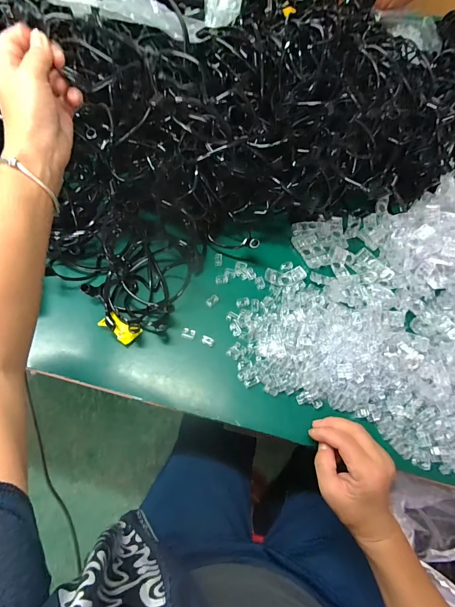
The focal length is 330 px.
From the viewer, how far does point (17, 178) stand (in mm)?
267

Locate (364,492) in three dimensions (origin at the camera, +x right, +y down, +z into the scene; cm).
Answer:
(13.0, 18.2, 32.8)

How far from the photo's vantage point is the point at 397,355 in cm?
43.0

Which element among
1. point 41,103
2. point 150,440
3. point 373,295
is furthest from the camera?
point 150,440

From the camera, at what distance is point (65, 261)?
458mm

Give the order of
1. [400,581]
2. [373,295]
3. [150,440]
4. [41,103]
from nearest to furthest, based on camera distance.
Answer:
[41,103]
[400,581]
[373,295]
[150,440]

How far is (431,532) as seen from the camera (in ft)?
2.38

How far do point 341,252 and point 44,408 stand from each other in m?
0.97

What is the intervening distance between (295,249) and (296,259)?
17 mm

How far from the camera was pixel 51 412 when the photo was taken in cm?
100.6

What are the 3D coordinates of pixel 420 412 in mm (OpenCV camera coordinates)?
(230, 131, 414)

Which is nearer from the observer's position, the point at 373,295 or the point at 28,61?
the point at 28,61

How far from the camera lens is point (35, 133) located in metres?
0.28

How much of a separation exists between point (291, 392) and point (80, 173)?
0.40m

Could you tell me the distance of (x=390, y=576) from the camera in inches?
13.19

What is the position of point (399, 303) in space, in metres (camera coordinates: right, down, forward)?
(0.236, -0.001, 0.476)

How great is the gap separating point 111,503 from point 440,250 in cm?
98.0

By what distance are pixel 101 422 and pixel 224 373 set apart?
0.79 metres

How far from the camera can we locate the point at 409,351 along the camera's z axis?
43.7 centimetres

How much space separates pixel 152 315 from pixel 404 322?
1.123 ft

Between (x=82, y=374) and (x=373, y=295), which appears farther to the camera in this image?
(x=373, y=295)

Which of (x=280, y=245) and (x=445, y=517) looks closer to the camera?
(x=280, y=245)

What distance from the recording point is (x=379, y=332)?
43.9 cm
